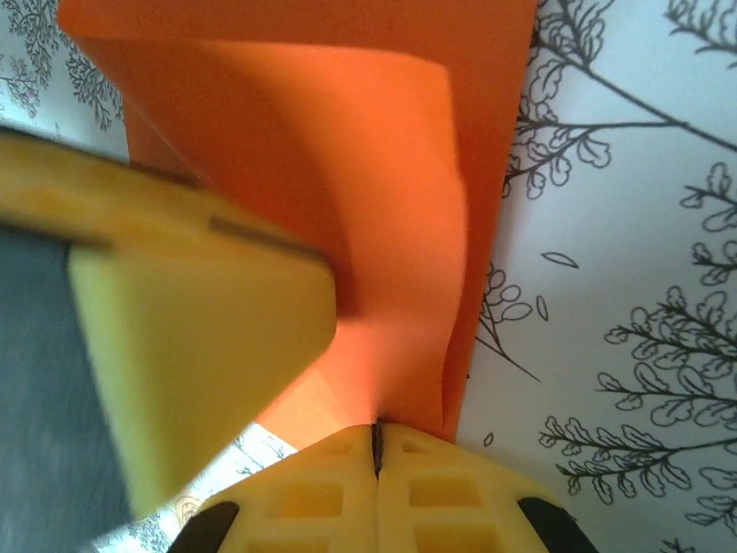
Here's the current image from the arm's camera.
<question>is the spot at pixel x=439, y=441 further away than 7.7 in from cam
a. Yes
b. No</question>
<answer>b</answer>
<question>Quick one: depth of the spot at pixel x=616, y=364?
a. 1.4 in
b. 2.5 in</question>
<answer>b</answer>
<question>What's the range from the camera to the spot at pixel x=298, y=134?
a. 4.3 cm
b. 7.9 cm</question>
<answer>b</answer>
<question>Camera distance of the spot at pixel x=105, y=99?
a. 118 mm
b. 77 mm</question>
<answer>a</answer>
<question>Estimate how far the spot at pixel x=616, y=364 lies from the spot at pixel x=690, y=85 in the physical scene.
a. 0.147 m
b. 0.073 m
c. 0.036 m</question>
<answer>c</answer>
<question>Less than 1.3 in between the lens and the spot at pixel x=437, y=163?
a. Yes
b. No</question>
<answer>b</answer>
